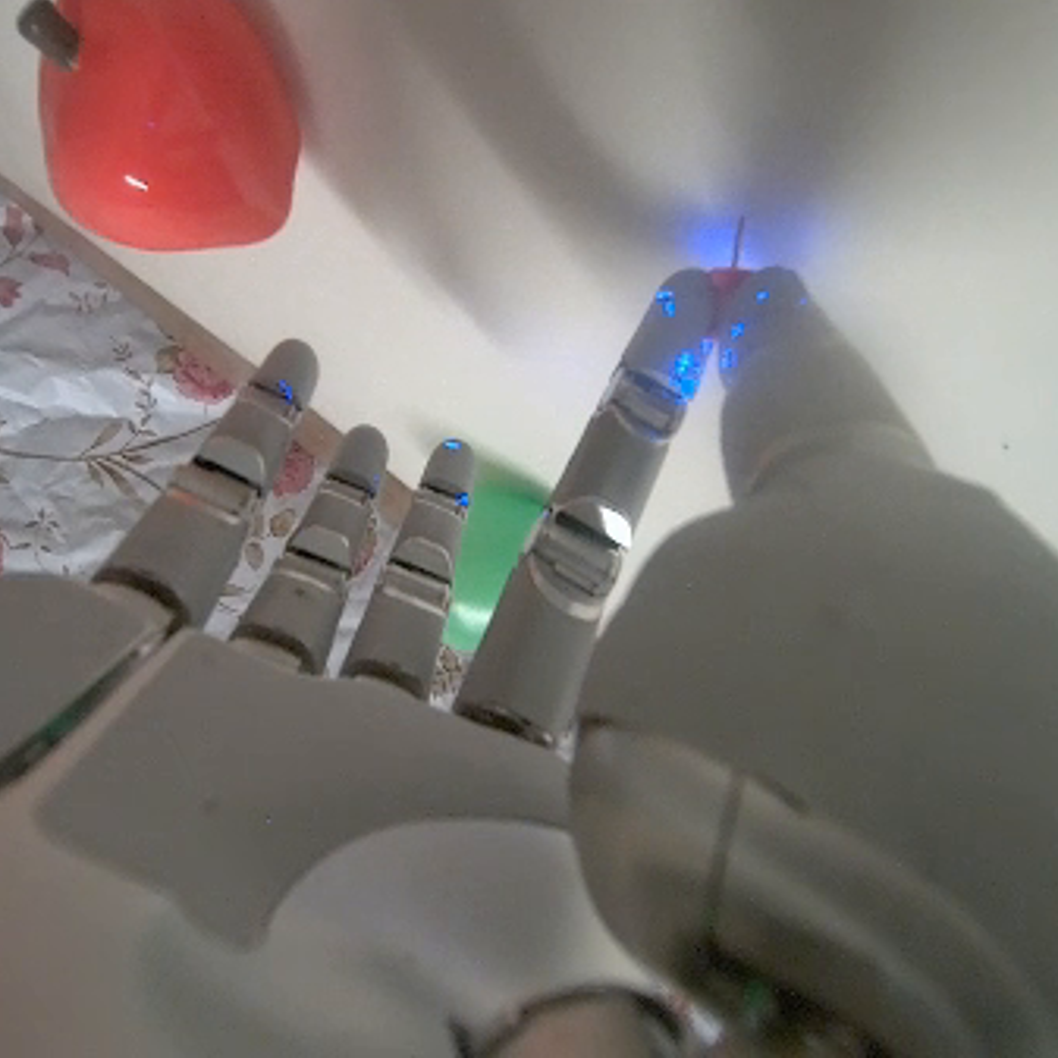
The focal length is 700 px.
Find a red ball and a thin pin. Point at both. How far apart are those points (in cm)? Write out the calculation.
Red ball: at (167, 142), depth ≈ 14.7 cm
Thin pin: at (739, 237), depth ≈ 13.5 cm
Offset across the image ≈ 11.6 cm
Depth offset = 14.7 - 13.5 = 1.2 cm
Total distance = sqrt(offset across the image^2 + depth offset^2) = sqrt(11.6^2 + 1.2^2) = 11.7 cm
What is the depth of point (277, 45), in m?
0.17
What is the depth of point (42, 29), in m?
0.14
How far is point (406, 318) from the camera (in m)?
0.24
